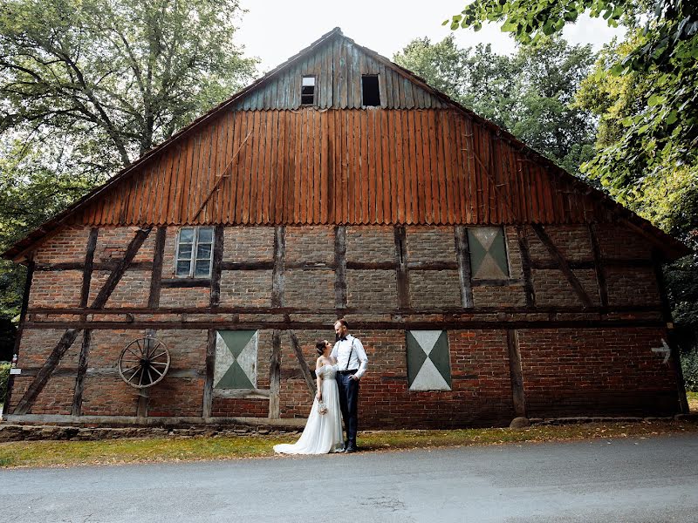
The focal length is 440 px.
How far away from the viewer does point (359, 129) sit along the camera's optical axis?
32.8 feet

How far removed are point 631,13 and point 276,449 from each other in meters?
10.3

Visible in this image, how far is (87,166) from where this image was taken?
1459 centimetres

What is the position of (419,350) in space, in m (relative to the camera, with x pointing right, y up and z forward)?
(1.35, -1.73, 8.58)

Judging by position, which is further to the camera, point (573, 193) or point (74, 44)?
point (74, 44)

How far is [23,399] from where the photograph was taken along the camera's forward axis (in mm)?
8291

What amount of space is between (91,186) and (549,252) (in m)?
13.6

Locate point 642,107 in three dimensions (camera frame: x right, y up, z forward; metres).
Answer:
(8.66, 4.54, 13.31)

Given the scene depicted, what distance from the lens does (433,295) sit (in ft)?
29.2

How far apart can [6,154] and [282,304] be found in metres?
11.2

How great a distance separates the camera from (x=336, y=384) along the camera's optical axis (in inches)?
261

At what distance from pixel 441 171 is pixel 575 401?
17.4ft

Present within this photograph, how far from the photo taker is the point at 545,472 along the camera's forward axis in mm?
4707

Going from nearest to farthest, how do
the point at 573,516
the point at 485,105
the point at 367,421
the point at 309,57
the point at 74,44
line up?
1. the point at 573,516
2. the point at 367,421
3. the point at 309,57
4. the point at 74,44
5. the point at 485,105

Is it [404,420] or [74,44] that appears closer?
[404,420]

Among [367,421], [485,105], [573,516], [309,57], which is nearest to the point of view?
[573,516]

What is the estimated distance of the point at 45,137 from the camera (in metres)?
13.6

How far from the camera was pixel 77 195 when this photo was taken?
1397 cm

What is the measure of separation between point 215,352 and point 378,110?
6.39 meters

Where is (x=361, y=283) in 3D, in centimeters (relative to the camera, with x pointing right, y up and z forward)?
(25, -45, 889)

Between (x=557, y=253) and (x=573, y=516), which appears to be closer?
(x=573, y=516)

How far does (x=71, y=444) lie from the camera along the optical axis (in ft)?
25.5

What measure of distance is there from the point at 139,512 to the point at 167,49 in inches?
589
